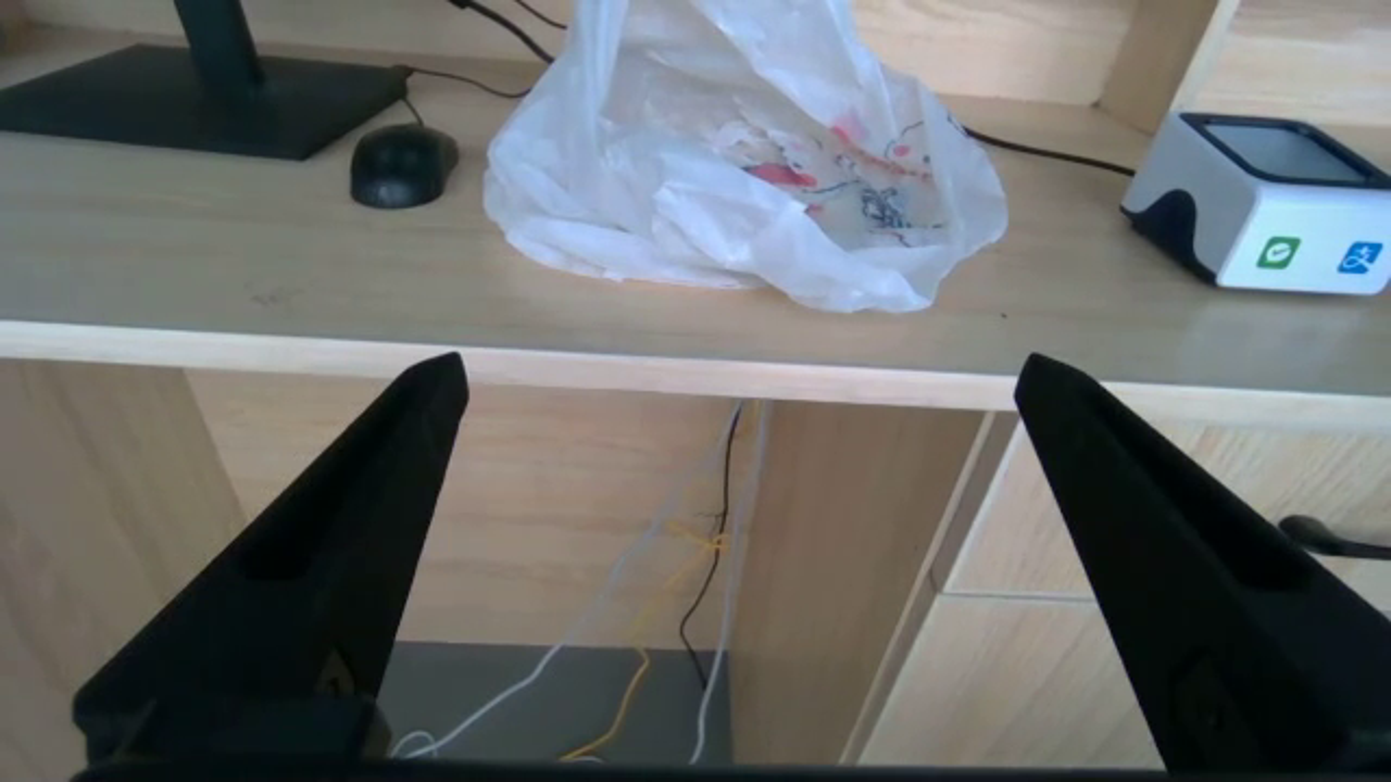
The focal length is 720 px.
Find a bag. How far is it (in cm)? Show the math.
Pixel: (833, 183)
Endpoints: (517, 110), (997, 178)
Size in the image = √((997 - 517)² + (178 - 110)²) = 485 px
Physical size ≈ 29.4 cm
Depth = focal length × physical size / size in the image = 720 × 29.4 / 485 = 43.6 cm
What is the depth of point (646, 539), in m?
1.067
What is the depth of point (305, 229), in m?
0.383
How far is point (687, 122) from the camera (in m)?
0.537
